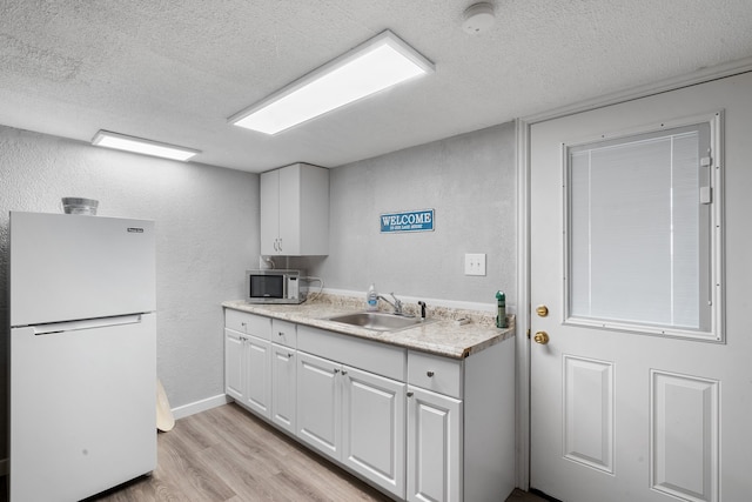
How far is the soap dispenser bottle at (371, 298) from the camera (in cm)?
287.7
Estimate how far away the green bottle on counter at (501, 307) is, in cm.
212.7
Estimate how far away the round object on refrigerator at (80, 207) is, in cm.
222.4
